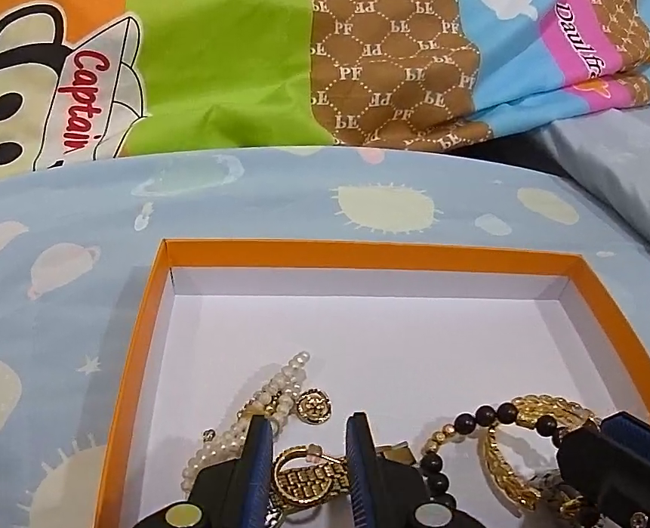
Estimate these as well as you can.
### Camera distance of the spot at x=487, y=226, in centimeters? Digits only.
28.6

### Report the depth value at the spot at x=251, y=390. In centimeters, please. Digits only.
17.0

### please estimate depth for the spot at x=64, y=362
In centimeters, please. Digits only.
16.8

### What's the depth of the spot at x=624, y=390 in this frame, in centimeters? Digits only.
17.3

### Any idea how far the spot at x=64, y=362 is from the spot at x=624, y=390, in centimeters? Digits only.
24.6

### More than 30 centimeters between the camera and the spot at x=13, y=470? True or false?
False.

